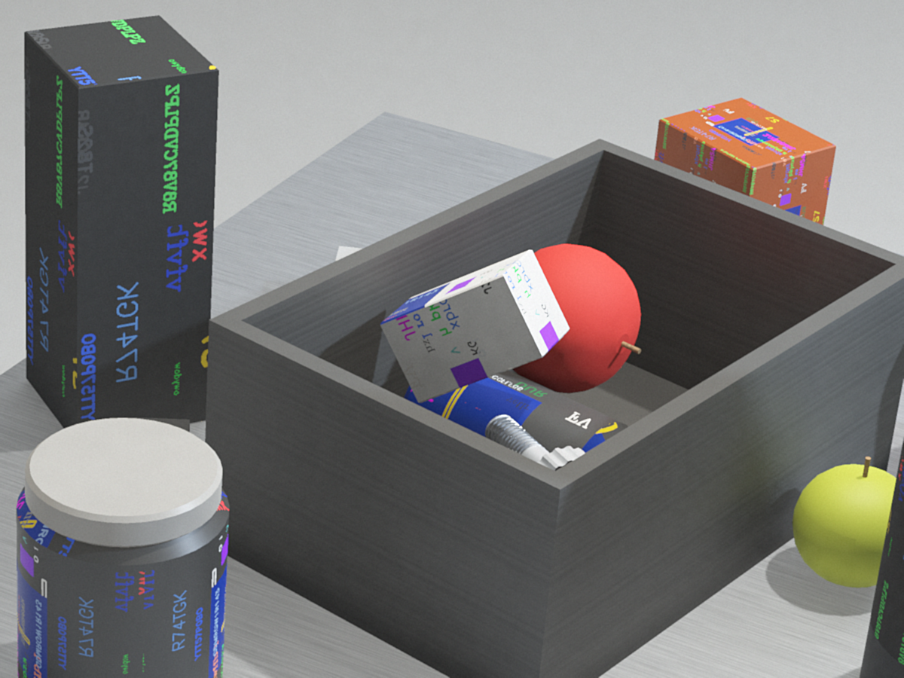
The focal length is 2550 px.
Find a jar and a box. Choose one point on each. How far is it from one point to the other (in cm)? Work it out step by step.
Jar: pixel (121, 554), depth ~ 102.8 cm
Box: pixel (475, 327), depth ~ 118.8 cm
Difference in the image plane ~ 17.1 cm
Depth difference = 118.8 - 102.8 = 16.0 cm
Straight-line distance = sqrt(difference in the image plane**2 + depth difference**2) = sqrt(17.1**2 + 16.0**2) = 23.4 cm
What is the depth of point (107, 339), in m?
1.257
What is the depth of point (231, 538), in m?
1.196
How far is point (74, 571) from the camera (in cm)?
103.1
